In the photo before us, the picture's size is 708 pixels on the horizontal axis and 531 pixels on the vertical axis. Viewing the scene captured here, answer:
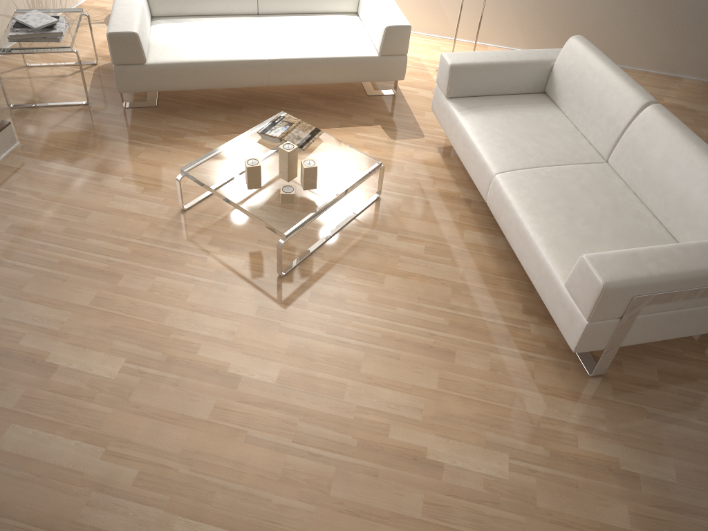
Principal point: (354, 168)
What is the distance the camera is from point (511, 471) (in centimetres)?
215

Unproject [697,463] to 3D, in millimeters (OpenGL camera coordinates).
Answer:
(1259, -1082, -2221)

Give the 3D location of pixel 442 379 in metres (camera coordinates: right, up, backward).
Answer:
(0.35, -0.84, -2.42)

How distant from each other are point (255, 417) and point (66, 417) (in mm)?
674

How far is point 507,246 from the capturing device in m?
3.05

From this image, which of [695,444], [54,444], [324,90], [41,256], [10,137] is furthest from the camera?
[324,90]

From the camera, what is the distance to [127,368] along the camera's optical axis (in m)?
2.35

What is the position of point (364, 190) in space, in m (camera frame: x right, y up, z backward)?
(0.06, -0.12, -3.32)

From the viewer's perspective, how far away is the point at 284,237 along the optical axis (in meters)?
2.66

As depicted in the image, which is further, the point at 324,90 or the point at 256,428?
the point at 324,90

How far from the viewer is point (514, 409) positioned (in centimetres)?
234

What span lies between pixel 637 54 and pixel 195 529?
435 centimetres

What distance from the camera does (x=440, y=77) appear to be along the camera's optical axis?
11.4 feet

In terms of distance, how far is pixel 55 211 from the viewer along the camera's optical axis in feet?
9.87

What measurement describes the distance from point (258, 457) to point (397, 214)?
1.43m

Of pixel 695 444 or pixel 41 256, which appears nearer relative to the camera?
pixel 695 444

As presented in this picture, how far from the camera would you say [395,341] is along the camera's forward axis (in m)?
2.55

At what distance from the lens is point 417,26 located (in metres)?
4.93

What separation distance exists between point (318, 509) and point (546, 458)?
0.84 m

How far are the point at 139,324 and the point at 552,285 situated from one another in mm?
1702

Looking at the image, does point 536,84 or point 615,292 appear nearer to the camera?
point 615,292

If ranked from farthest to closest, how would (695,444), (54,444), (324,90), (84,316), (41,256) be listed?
1. (324,90)
2. (41,256)
3. (84,316)
4. (695,444)
5. (54,444)

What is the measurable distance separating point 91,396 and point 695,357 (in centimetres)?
247
